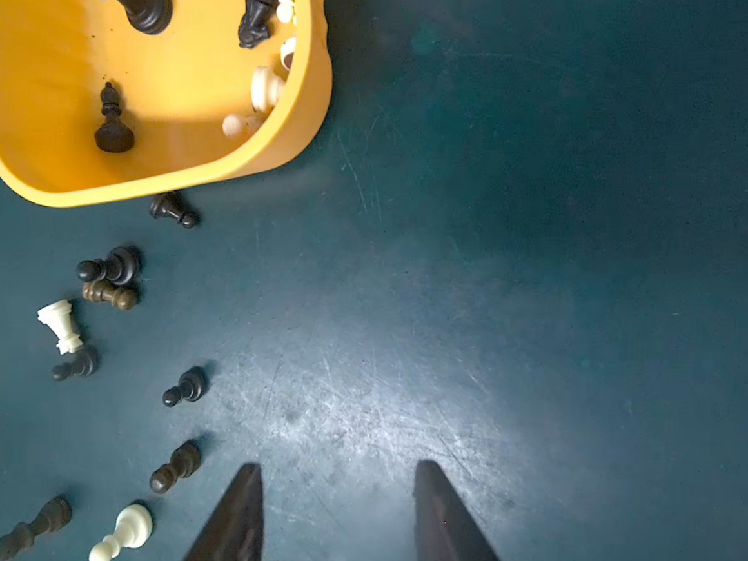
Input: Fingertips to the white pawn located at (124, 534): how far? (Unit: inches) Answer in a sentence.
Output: From the fingertips, the distance to the white pawn located at (124, 534) comes to 8.6 inches.
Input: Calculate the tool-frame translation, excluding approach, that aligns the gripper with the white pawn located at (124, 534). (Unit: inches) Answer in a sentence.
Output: To center the white pawn located at (124, 534) on the tool axis, the gripper moves 4.5 inches to the left and 6.3 inches down.
